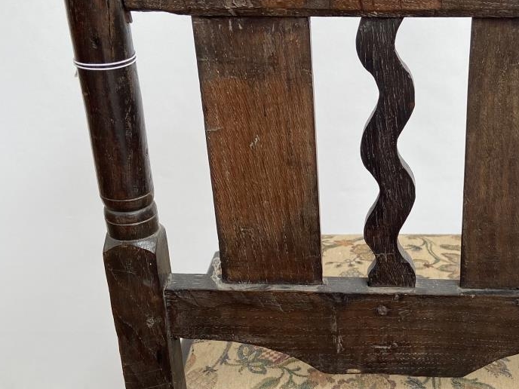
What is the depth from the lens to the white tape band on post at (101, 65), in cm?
81.0
